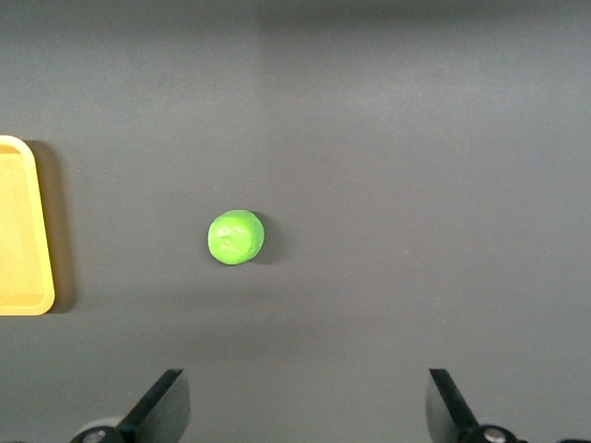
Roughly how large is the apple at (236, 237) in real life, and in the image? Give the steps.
True span ~ 7.7 cm
Opposite edges: (207, 237), (264, 237)
Apparent span = 264 - 207 = 57 px
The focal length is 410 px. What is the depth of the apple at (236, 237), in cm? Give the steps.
Distance from the camera = focal length * true span / apparent span = 410 * 7.7 / 57 = 55.4 cm
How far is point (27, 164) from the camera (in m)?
0.565
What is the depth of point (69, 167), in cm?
59.0
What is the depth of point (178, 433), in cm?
14.3
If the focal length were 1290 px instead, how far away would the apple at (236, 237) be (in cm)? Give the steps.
Distance from the camera = focal length * true span / apparent span = 1290 * 7.7 / 57 = 174.3 cm
